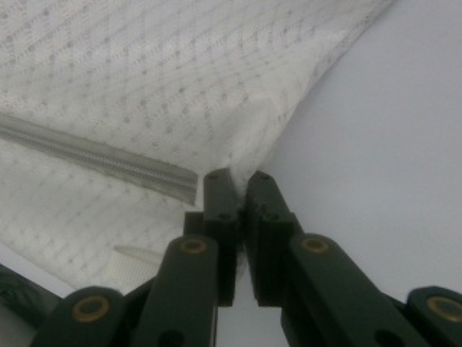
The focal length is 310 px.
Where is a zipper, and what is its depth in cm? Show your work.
Position in the image: (45, 148)
Edges: (44, 152), (52, 129)
Size in the image = sqrt((52 - 44)^2 + (152 - 129)^2) = 24 px
Real size: about 1.1 cm
Distance from the camera = focal length * real size / size in the image = 310 * 1.1 / 24 = 14.2 cm
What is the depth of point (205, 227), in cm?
7.7
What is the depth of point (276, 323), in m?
0.157
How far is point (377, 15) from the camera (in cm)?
12.7
